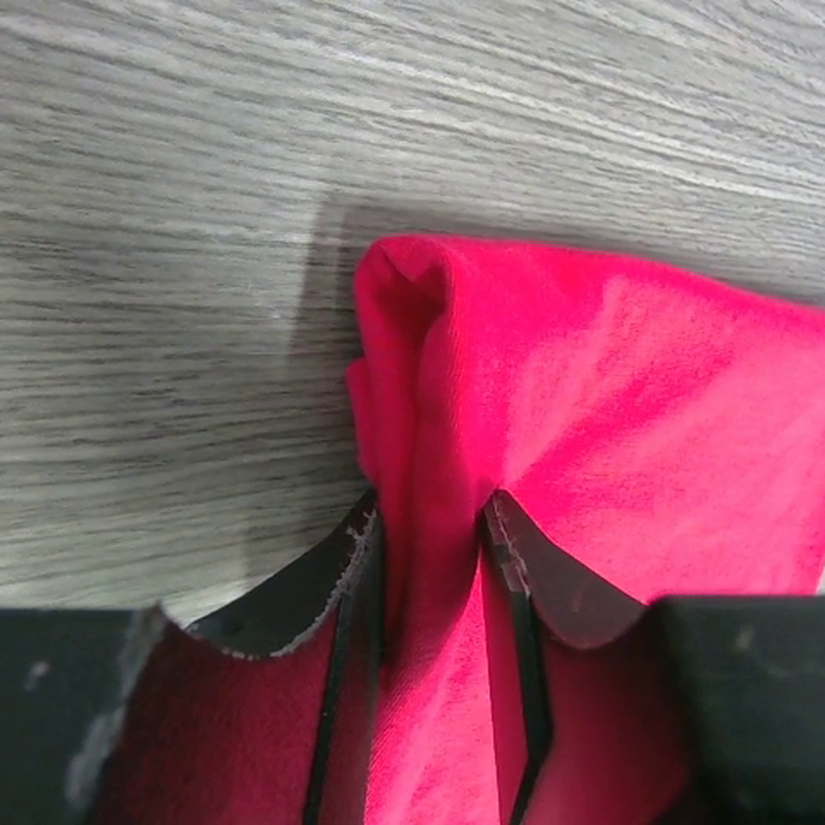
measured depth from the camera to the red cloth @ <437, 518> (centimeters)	13.3
